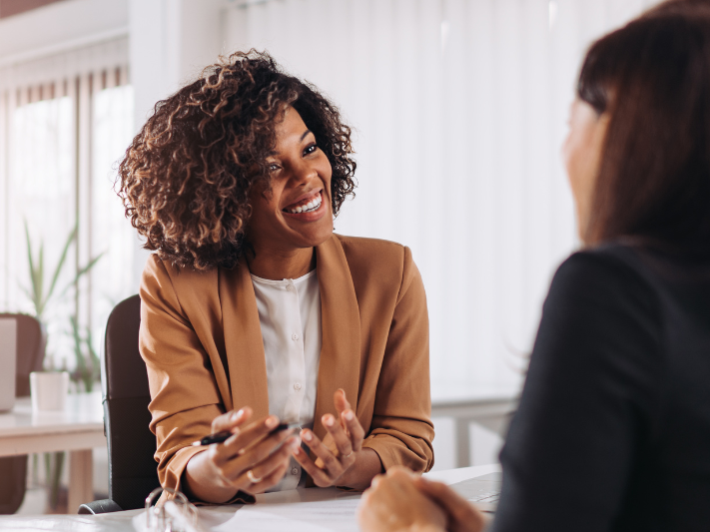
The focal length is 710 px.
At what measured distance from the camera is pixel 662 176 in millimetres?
537

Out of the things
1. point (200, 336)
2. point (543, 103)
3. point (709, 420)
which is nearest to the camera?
point (709, 420)

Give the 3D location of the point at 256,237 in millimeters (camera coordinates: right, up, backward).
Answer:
(-211, 62, -1526)

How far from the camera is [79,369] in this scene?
158 inches

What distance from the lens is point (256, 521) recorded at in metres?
1.01

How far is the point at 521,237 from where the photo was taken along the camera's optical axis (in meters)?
3.26

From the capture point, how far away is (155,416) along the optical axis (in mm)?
1301

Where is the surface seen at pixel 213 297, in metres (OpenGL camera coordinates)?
(-0.28, -0.06, -1.42)

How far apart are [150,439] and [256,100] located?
0.72m

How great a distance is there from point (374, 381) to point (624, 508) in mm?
932

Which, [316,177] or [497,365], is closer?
[316,177]

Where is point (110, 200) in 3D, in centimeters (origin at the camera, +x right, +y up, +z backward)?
(-150, 40, -439)

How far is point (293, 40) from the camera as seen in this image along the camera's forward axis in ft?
13.1

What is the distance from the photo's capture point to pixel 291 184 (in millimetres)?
1466

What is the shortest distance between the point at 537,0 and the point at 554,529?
3155 mm

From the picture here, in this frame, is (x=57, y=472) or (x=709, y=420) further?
(x=57, y=472)

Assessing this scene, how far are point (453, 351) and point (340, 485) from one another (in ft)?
7.34

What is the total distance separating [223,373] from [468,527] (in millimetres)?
792

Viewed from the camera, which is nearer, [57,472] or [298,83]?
[298,83]

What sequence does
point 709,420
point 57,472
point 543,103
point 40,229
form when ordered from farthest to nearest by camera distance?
1. point 40,229
2. point 57,472
3. point 543,103
4. point 709,420

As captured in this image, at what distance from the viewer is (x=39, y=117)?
461cm

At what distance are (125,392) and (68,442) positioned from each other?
76 centimetres

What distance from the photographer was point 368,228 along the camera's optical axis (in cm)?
367
